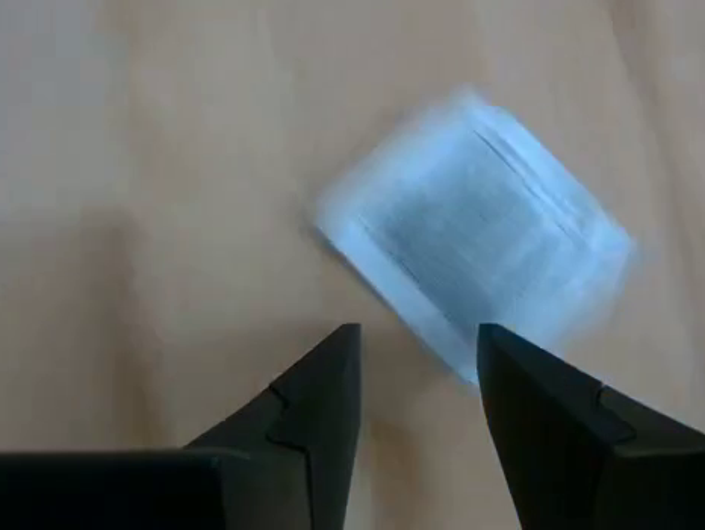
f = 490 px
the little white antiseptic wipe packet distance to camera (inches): 4
